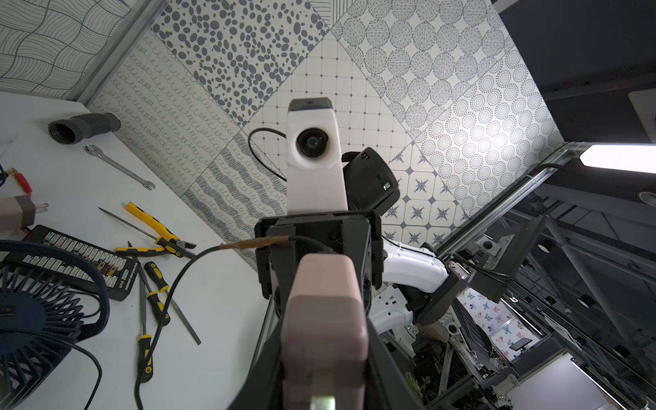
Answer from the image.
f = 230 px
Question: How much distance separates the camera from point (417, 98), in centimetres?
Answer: Somewhere near 62.8 centimetres.

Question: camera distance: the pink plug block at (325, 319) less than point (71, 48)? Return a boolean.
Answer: true

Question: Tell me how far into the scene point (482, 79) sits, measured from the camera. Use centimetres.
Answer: 61.6 centimetres from the camera.

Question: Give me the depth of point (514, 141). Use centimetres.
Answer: Somewhere near 66.1 centimetres.

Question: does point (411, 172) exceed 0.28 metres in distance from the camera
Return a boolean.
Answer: true

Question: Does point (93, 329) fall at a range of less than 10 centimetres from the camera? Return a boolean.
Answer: false

